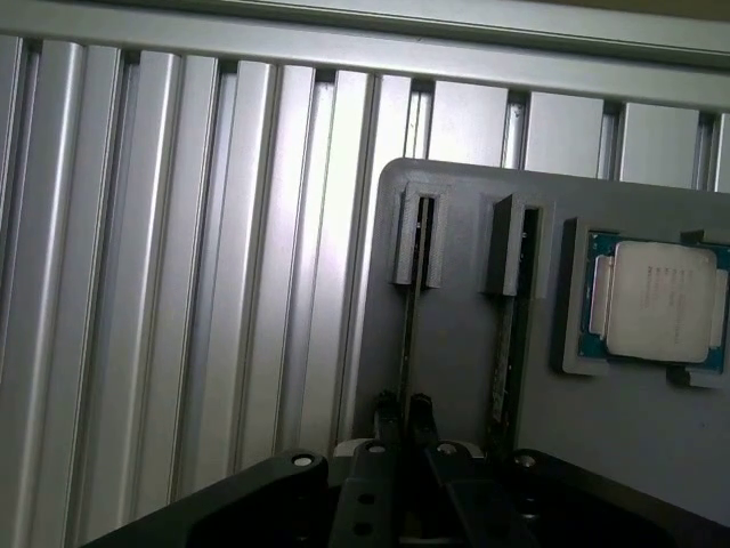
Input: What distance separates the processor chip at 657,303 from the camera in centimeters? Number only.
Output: 15.9
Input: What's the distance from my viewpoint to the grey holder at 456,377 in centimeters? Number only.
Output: 17.2
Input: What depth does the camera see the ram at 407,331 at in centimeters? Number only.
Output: 16.8
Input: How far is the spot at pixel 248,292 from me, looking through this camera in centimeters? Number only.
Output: 18.1
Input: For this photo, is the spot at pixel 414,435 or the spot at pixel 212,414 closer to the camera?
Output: spot at pixel 414,435
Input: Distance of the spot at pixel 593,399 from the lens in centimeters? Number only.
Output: 17.2
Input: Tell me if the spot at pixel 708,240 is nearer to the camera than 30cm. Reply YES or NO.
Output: YES
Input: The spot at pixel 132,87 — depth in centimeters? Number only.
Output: 18.4
